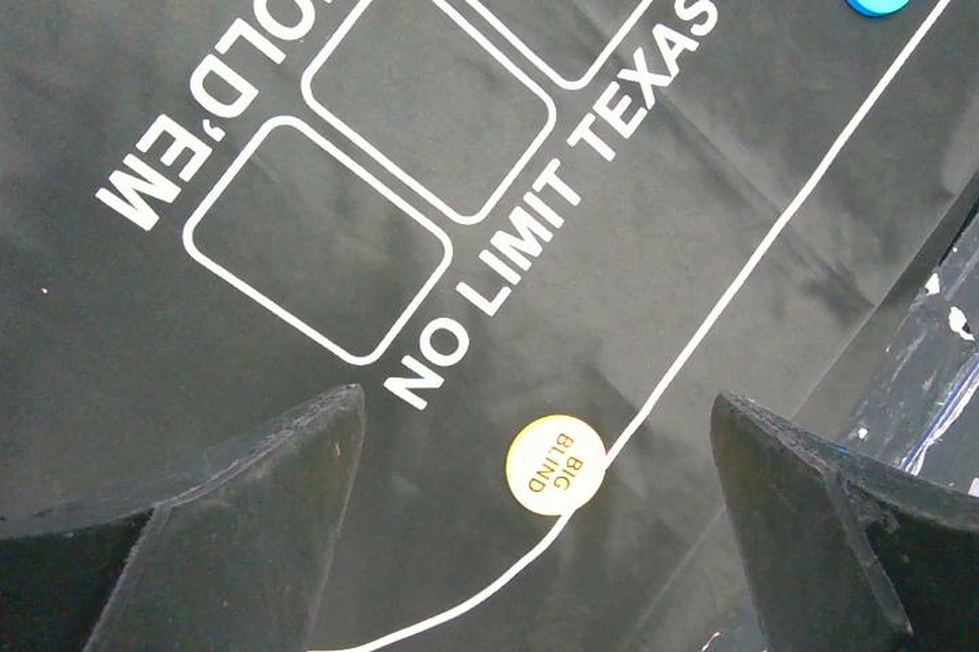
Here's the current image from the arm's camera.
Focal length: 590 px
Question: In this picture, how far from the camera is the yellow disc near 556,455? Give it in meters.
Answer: ~0.294 m

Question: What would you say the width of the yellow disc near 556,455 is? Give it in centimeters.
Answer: ~5.1 cm

